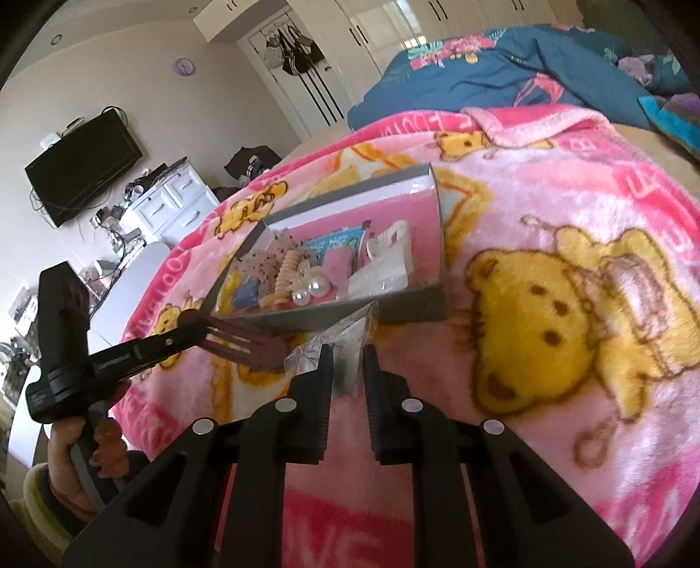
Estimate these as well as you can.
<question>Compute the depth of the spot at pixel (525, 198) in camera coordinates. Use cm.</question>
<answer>23.5 centimetres</answer>
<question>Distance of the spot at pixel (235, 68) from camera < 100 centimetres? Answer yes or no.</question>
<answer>No</answer>
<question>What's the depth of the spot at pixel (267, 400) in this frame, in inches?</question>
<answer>8.3 inches</answer>
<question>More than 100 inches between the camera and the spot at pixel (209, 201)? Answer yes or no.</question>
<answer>No</answer>
